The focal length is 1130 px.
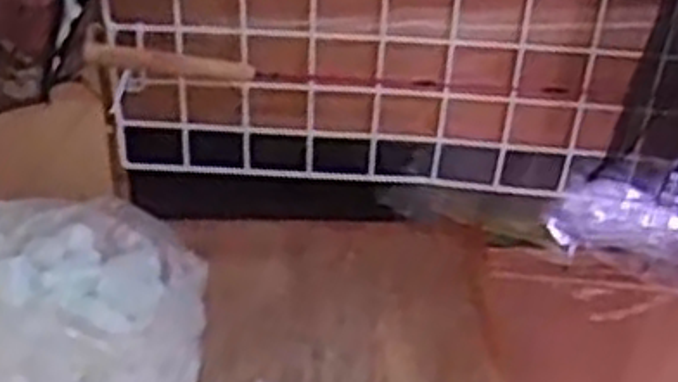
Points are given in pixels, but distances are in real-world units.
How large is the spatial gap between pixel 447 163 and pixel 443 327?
19.1cm

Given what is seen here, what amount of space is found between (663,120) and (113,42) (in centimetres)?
47.1

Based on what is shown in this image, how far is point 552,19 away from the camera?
925mm

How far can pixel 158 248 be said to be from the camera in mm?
857

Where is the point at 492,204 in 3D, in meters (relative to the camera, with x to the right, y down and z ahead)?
(0.144, 0.014, 1.080)

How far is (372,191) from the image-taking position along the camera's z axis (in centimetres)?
107.1

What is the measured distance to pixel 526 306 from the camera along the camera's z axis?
1140 mm

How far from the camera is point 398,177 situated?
105.3 centimetres

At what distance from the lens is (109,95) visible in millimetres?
986

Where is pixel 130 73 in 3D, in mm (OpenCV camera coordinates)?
(-181, -101, 971)

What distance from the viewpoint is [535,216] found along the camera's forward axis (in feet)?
3.55

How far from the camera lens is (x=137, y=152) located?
103.7 cm

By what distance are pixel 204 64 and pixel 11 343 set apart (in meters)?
0.33

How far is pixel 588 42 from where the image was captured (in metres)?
0.94

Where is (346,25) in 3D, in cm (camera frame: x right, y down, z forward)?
(0.6, -13.7, 94.0)

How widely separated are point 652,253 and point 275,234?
0.37m
